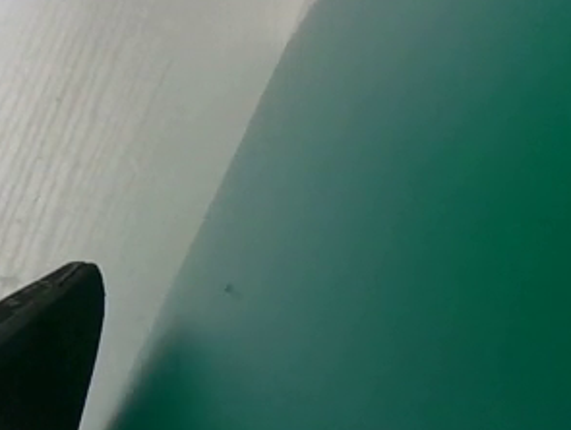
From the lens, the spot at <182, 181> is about 32.1 cm away.
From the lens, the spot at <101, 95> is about 32.1 cm away.
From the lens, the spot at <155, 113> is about 32.6 cm away.
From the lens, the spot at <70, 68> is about 32.0 cm away.
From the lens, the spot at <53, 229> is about 29.9 cm away.
